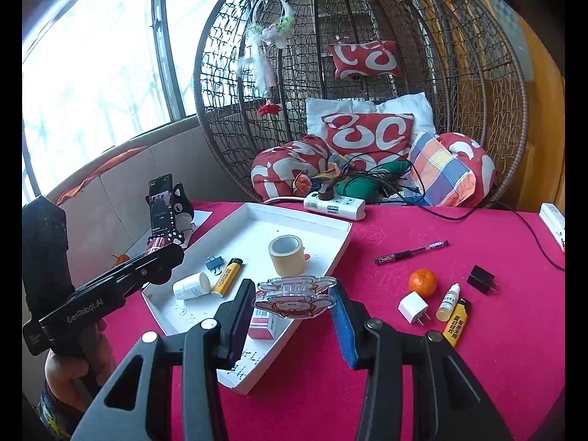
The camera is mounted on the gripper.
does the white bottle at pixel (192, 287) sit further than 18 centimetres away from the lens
Yep.
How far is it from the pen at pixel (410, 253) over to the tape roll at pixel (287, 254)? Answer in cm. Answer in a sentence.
The vector from the pen at pixel (410, 253) to the tape roll at pixel (287, 254) has a length of 19.7 centimetres.
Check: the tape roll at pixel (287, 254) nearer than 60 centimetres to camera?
Yep.
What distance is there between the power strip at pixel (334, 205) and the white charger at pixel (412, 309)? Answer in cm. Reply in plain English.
Straight-line distance, the power strip at pixel (334, 205) to the white charger at pixel (412, 309): 25.9 centimetres.
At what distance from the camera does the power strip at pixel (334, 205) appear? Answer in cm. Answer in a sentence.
The distance from the camera to the power strip at pixel (334, 205) is 41.4 centimetres.
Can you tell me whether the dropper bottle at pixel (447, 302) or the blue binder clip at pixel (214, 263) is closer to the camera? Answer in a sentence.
In this photo, of the dropper bottle at pixel (447, 302) and the blue binder clip at pixel (214, 263), the one closer to the camera is the dropper bottle.
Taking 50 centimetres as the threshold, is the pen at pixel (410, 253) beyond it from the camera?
Nope.
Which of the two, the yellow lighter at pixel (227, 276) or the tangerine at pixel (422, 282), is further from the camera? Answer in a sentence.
Of the yellow lighter at pixel (227, 276) and the tangerine at pixel (422, 282), the one farther from the camera is the yellow lighter.
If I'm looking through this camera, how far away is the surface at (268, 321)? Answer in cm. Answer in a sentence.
Measured from the camera, the surface at (268, 321) is 22.8 centimetres away.
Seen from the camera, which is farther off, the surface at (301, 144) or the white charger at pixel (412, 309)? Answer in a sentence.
Out of the surface at (301, 144) and the white charger at pixel (412, 309), the one further from the camera is the surface at (301, 144).
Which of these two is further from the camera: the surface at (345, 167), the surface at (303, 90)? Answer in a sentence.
Between the surface at (345, 167) and the surface at (303, 90), the more distant from the lens is the surface at (303, 90).
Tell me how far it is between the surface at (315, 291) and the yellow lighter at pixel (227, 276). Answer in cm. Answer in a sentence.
The surface at (315, 291) and the yellow lighter at pixel (227, 276) sit about 25.0 centimetres from each other.
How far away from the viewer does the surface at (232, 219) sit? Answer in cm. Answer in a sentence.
The surface at (232, 219) has a depth from the camera of 44.2 centimetres.
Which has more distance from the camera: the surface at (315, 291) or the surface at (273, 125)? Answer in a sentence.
Of the surface at (273, 125) and the surface at (315, 291), the more remote from the camera is the surface at (273, 125).
